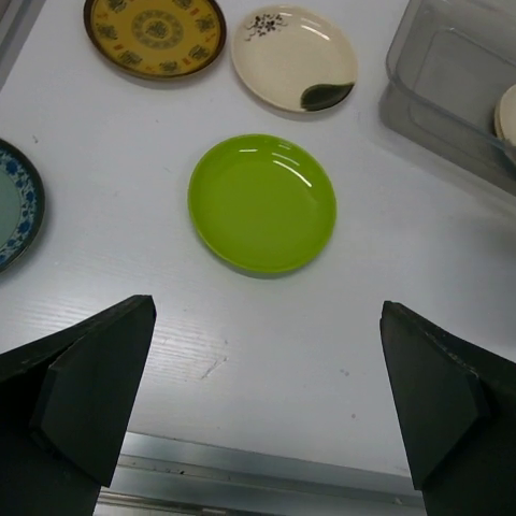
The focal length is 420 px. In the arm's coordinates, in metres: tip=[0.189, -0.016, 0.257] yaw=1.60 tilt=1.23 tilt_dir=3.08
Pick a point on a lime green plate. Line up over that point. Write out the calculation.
Lime green plate: at (262, 201)
Where the gripper would land: (206, 369)
Error right in the image ≈ 0.045 m
Error up in the image ≈ 0.168 m
Image right, in the arm's axes = (cos(yaw), sin(yaw)) = (cos(1.60), sin(1.60)) = (-0.029, 1.000)
Image up, in the arm's axes = (-sin(yaw), cos(yaw)) = (-1.000, -0.029)
Move = error right × image right + error up × image up = 0.045 × (-0.029, 1.000) + 0.168 × (-1.000, -0.029) = (-0.169, 0.040) m
Goal = tip + move = (0.189, -0.016) + (-0.169, 0.040) = (0.020, 0.024) m
Length of the move = √((-0.169)² + 0.040²) = 0.174 m
Lined up before the move (within 0.02 m)? 0.174 ≥ 0.02, so no
